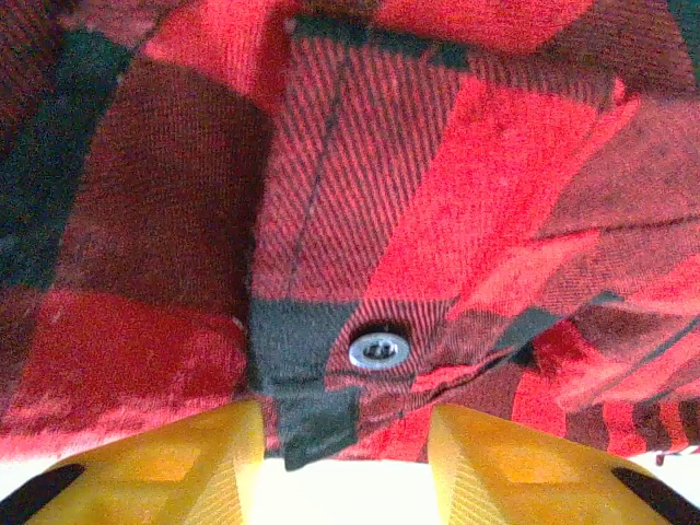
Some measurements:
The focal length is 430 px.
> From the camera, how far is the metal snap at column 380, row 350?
8.2 centimeters
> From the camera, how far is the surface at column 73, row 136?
6.1 centimeters
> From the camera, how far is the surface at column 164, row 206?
7.0 centimeters
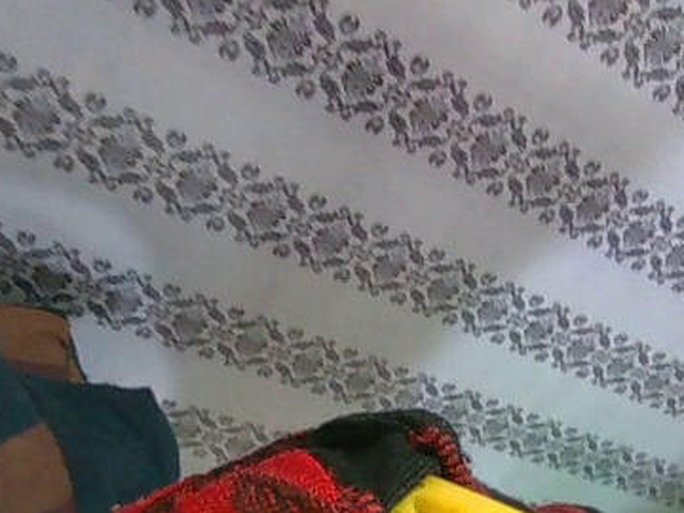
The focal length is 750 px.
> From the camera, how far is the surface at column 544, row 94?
55.0 centimeters
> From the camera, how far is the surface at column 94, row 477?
49.5 centimeters
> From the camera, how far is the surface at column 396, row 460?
8.7 centimeters
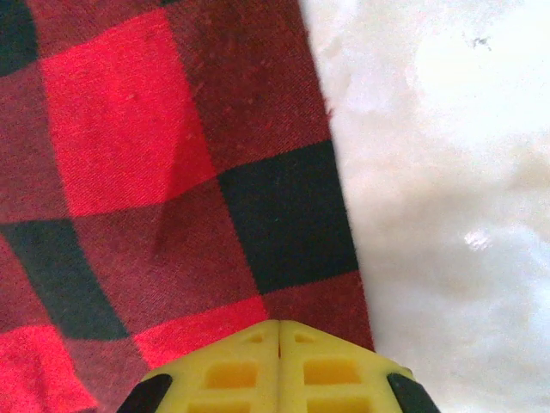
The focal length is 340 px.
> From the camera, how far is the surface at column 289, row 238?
9.9 centimeters
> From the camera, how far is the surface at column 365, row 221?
9.7 centimeters
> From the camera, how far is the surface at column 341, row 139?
9.1 centimeters
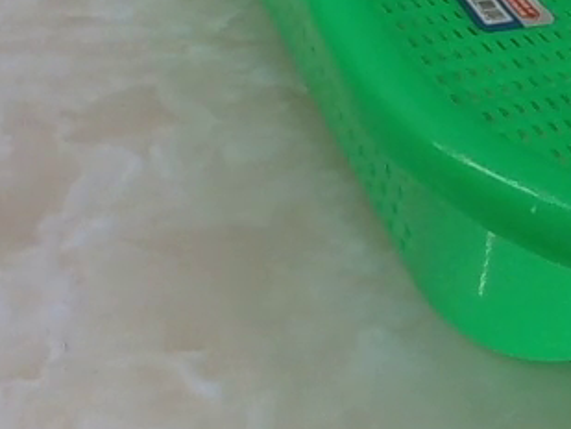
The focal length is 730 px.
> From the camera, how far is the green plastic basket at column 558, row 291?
15.2 centimeters
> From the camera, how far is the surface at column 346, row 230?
22.6 centimeters
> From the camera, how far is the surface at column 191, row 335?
20.1 centimeters
